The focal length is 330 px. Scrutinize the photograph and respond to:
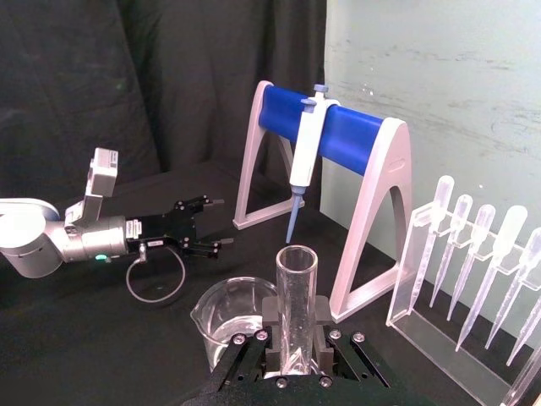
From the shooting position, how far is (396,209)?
45.3 cm

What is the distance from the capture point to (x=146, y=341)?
0.454 meters

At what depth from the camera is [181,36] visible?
0.786m

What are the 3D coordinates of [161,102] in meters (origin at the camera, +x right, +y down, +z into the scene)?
(-0.275, -0.255, 0.839)

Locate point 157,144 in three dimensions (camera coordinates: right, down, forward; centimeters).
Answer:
(-29.9, -15.9, 88.5)

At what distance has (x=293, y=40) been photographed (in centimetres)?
86.8

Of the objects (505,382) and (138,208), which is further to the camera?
(138,208)

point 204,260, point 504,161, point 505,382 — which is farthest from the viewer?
point 504,161

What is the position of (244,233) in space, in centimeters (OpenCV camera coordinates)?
(-5.0, 6.0, 66.6)

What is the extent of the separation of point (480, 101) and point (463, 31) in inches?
5.41

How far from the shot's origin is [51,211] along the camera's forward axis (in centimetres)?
45.9

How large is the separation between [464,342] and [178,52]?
815mm

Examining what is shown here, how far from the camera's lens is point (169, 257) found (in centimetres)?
60.1

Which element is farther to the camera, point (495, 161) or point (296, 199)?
point (495, 161)

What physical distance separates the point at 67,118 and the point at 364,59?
28.47 inches

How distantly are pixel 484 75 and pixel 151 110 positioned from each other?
29.04 inches

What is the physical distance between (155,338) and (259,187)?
0.450 m

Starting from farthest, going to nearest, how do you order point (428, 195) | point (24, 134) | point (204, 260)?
point (428, 195)
point (24, 134)
point (204, 260)

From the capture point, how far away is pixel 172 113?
2.837ft

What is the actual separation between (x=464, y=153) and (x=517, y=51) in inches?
8.15

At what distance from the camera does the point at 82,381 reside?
0.408 m

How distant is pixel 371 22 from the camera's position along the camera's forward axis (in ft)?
2.610

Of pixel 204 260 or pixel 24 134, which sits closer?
pixel 204 260
